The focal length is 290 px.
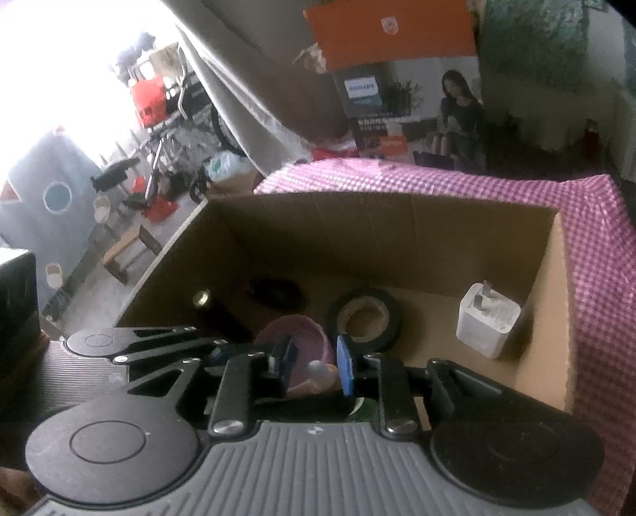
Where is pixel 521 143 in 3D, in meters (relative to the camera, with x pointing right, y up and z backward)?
(0.936, 0.578, -1.019)

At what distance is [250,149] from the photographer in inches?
47.88

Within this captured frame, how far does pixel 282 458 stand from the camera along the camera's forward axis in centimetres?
4.7

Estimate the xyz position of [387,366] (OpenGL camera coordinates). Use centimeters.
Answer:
(2.2, -3.0, -8.7)

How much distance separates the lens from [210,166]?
1.462 m

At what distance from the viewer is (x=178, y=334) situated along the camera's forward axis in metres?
0.168

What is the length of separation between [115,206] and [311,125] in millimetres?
1506

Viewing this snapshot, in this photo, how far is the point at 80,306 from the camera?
4.707 feet

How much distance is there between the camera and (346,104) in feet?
2.620

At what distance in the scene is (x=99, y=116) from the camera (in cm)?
140.3

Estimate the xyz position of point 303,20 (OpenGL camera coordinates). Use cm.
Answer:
(-5.2, 109.9, -95.9)

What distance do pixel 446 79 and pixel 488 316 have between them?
0.725 meters

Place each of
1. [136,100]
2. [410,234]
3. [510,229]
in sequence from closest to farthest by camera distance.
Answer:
1. [510,229]
2. [410,234]
3. [136,100]

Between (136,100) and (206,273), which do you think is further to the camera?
(136,100)

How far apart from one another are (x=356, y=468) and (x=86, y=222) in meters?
2.191

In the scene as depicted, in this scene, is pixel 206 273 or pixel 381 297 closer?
pixel 381 297

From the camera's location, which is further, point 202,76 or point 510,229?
point 202,76

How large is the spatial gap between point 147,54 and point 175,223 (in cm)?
135.3

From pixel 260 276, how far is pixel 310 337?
11.5cm

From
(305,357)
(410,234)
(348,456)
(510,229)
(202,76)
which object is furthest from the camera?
(202,76)

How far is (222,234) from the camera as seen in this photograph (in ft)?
0.966

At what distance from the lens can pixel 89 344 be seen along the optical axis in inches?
5.15

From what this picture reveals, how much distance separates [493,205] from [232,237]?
24.8cm
